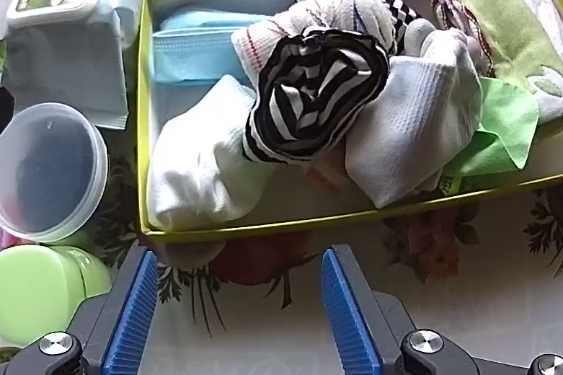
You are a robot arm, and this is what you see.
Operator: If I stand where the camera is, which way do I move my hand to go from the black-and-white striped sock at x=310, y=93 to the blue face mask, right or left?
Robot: Left
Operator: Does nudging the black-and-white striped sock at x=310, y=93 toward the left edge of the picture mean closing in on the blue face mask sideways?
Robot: Yes
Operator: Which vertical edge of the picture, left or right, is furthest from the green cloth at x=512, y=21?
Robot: Left
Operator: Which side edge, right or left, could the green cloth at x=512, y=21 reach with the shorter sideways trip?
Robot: Right
